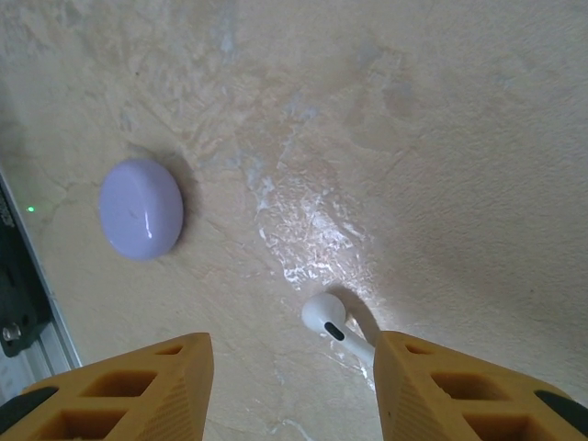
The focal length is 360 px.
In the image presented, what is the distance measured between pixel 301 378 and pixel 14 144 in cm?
27.1

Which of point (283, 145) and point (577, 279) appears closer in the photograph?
point (577, 279)

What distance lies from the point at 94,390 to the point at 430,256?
0.322ft

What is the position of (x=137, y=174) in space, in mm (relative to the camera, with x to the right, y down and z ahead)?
(-71, -20, 165)

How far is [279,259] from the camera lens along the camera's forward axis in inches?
5.85

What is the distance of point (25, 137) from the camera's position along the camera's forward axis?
25.8 centimetres

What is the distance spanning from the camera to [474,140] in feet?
0.35

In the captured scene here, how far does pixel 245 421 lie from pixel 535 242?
0.14 meters

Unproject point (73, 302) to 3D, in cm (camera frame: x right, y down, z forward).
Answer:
(-14.5, 5.6, 23.8)

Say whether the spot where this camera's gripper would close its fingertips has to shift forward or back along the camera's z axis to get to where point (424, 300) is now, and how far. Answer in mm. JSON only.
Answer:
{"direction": "forward", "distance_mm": 26}

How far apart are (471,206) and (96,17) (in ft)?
0.72

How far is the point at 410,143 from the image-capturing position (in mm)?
118

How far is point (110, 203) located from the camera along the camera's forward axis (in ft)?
0.57

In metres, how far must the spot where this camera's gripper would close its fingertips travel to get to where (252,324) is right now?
0.07

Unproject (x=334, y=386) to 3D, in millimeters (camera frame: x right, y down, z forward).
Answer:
(17, 65, 139)

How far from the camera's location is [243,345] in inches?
6.39

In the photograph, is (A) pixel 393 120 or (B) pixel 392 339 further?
(A) pixel 393 120

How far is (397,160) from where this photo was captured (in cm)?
12.1

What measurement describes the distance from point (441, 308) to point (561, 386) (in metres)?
0.04

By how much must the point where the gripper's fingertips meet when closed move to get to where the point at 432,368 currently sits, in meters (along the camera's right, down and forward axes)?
(0.027, -0.004, -0.022)

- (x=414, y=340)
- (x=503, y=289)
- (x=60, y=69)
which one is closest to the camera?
(x=414, y=340)

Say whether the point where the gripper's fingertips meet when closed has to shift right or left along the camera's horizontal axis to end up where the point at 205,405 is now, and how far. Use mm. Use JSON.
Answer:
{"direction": "left", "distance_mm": 22}

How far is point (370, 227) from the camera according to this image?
12.7cm

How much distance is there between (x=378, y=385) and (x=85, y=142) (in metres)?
0.21

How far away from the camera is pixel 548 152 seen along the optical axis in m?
0.10

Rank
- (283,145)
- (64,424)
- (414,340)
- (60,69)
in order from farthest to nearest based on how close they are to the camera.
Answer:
(60,69)
(283,145)
(414,340)
(64,424)

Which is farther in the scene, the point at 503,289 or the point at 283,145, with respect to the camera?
the point at 283,145
